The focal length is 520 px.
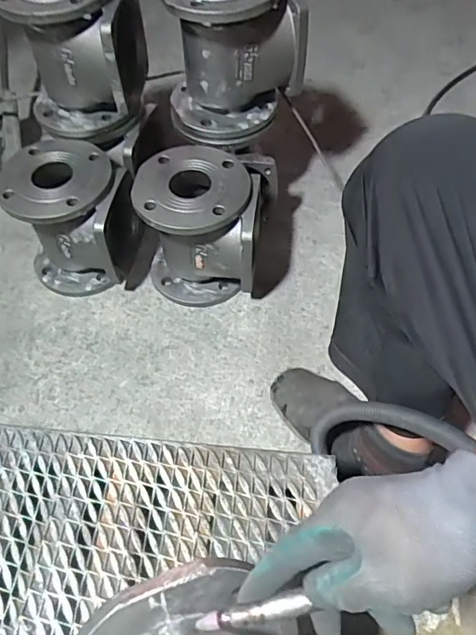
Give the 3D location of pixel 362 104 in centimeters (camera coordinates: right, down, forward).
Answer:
(25.9, -44.3, 108.5)

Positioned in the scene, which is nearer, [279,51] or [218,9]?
[218,9]

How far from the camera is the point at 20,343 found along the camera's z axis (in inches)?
33.38

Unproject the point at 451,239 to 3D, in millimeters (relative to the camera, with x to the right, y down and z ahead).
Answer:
(165, -60, 405)

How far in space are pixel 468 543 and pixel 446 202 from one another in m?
0.24

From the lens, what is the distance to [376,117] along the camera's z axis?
108.0 cm

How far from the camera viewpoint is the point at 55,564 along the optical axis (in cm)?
49.2

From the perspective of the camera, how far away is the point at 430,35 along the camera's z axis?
110.8cm

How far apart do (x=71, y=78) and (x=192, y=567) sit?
691mm

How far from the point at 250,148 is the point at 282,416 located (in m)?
0.43

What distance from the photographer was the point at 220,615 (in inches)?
14.08

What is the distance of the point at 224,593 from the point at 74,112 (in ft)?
2.42

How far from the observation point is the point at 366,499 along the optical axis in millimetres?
311

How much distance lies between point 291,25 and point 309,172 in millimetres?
332

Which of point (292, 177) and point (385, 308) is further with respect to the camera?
point (292, 177)

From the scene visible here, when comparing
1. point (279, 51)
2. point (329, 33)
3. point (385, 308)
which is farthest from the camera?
point (329, 33)

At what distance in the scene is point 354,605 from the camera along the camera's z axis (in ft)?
1.01

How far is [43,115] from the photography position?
826 mm

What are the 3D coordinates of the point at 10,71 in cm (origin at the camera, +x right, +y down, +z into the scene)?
(-51.7, -55.8, 116.8)

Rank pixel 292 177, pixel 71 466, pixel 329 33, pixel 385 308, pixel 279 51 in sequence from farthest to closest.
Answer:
pixel 329 33 → pixel 292 177 → pixel 279 51 → pixel 71 466 → pixel 385 308

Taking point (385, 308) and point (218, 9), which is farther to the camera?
point (218, 9)

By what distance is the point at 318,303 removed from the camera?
0.88 metres

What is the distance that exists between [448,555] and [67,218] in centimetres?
66.0
